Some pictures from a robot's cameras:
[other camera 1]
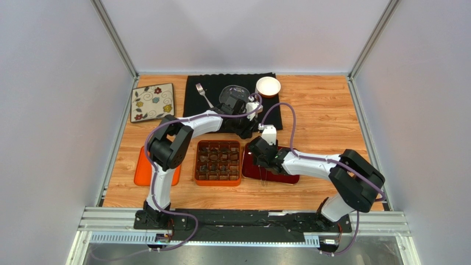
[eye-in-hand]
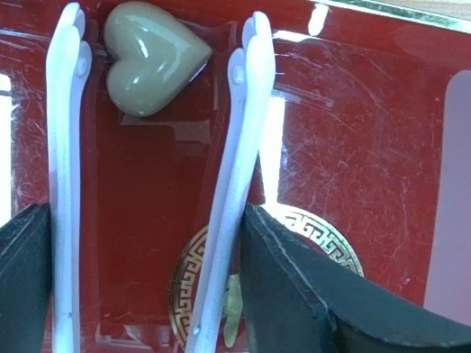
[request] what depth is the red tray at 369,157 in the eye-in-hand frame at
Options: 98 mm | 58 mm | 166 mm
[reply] 166 mm
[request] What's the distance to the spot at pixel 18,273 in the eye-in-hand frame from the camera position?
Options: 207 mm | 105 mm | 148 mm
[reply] 105 mm
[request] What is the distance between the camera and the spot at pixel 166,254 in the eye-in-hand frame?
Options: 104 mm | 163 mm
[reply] 163 mm
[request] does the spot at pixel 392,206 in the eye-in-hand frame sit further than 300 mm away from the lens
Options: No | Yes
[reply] No
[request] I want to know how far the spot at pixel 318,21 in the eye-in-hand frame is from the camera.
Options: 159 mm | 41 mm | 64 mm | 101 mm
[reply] 159 mm
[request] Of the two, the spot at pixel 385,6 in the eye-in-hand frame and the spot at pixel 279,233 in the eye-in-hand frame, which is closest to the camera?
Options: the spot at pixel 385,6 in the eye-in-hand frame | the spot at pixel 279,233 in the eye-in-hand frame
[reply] the spot at pixel 279,233 in the eye-in-hand frame
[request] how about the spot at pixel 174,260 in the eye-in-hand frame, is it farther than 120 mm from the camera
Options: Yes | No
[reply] Yes
